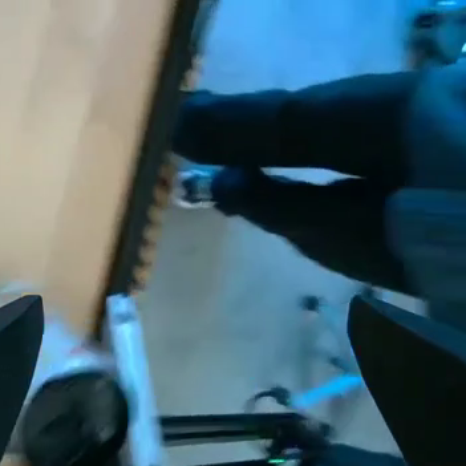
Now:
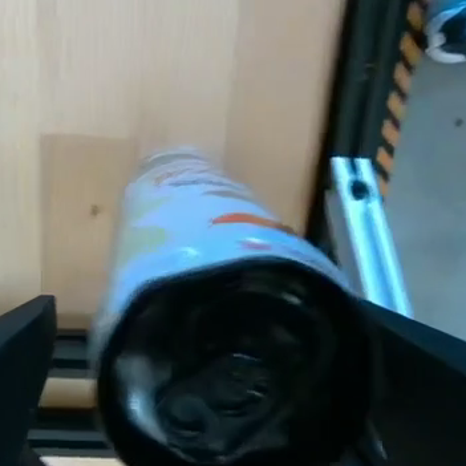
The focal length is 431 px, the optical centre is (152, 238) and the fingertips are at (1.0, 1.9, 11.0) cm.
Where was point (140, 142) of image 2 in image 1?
out of view
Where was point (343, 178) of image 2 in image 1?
[115, 310]
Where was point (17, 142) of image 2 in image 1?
out of view
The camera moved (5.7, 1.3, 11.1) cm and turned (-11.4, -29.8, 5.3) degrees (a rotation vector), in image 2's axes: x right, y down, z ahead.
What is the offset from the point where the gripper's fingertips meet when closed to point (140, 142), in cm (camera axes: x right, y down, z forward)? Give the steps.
Same point in image 1: out of view, so can't triangulate
Depth ≈ 22.2 cm
Right of the camera = (x − centre x) × depth ÷ focal length = (140 − 152) × 22.2 ÷ 431 = -0.6 cm
Down from the camera = (y − centre y) × depth ÷ focal length = (142 − 238) × 22.2 ÷ 431 = -4.9 cm
From the fingertips = (right, down, depth) − fingertips = (-0.6, -4.9, 22.2) − (1.0, 1.9, 11.0) = (-1.6, -6.8, 11.2) cm
Between the fingers? no
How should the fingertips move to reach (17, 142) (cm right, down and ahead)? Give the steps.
Same point in image 1: out of view, so can't triangulate
Depth ≈ 21.9 cm
Right of the camera = (x − centre x) × depth ÷ focal length = (17 − 152) × 21.9 ÷ 431 = -6.9 cm
Down from the camera = (y − centre y) × depth ÷ focal length = (142 − 238) × 21.9 ÷ 431 = -4.9 cm
From the fingertips = (right, down, depth) − fingertips = (-6.9, -4.9, 21.9) − (1.0, 1.9, 11.0) = (-7.9, -6.8, 10.9) cm
Between the fingers? no
